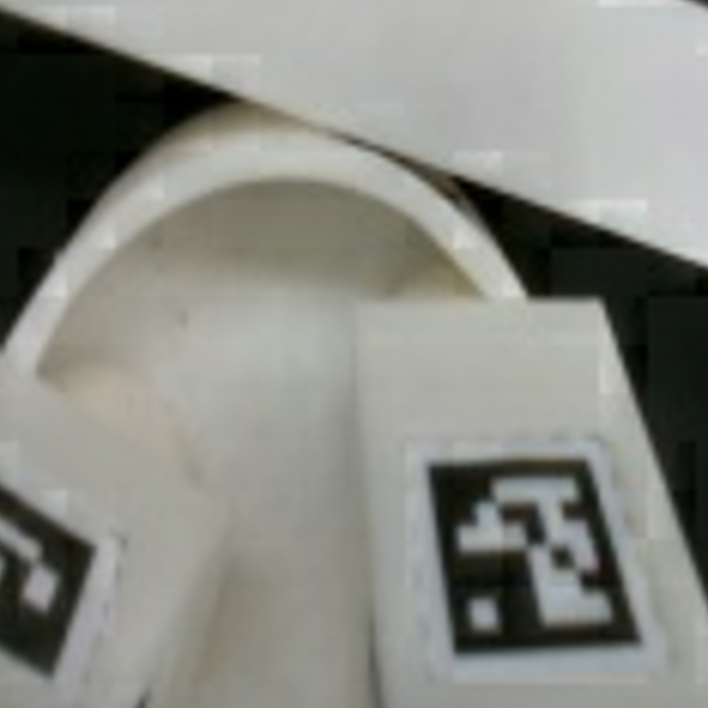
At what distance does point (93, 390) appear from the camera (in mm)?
156

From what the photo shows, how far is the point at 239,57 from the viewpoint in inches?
5.25

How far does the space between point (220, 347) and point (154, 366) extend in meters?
0.011

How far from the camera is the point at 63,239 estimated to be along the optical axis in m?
0.163

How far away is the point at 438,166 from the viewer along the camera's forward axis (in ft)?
0.452

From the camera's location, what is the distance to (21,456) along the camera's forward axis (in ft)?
0.411

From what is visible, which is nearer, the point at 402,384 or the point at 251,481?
the point at 402,384

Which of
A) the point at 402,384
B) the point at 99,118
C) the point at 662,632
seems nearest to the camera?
the point at 662,632

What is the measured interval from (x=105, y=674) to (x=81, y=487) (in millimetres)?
26

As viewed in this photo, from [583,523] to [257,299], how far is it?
70mm

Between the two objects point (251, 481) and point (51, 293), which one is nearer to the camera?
point (51, 293)

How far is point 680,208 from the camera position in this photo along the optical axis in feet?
0.456

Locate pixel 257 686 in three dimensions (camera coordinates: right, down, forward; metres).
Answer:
(-0.017, 0.033, 0.171)

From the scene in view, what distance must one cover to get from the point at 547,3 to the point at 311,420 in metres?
0.058

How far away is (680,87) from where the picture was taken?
0.448ft

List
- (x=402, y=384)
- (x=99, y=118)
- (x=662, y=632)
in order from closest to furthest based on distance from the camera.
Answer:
1. (x=662, y=632)
2. (x=402, y=384)
3. (x=99, y=118)

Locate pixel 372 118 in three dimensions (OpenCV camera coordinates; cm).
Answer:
(0.3, -1.9, 13.5)

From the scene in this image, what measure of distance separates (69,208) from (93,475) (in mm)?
40

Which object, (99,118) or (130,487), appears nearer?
(130,487)

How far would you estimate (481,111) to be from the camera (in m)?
0.136

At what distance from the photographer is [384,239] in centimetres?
16.0

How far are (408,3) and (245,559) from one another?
6.4cm

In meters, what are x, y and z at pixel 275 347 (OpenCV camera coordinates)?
(-0.013, -0.001, 0.163)
